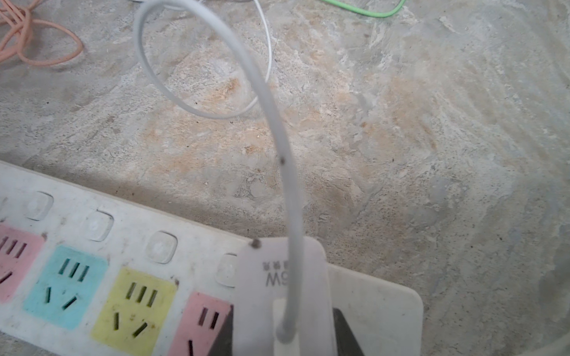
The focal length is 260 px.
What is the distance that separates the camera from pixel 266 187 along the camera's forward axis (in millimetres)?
193

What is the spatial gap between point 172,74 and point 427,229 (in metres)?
0.24

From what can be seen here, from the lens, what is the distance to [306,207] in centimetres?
18.7

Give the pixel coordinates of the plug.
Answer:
(281, 287)

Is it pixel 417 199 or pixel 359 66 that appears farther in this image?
pixel 359 66

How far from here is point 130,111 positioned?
22.1 cm

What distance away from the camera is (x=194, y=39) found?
0.820 ft

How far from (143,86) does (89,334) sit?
7.07 inches

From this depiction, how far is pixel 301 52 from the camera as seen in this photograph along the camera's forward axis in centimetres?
24.1

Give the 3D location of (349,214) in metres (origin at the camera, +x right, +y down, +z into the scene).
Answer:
(0.045, 0.024, 0.184)

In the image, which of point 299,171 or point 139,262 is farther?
point 299,171

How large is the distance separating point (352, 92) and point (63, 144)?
240 millimetres

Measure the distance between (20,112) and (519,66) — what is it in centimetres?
43.5

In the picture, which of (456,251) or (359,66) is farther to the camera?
(359,66)

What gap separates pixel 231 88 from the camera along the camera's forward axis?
0.23 metres

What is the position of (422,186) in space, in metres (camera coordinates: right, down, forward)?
(0.101, 0.006, 0.190)

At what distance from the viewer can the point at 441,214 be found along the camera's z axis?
0.18 m

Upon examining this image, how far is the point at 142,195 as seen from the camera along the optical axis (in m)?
0.19
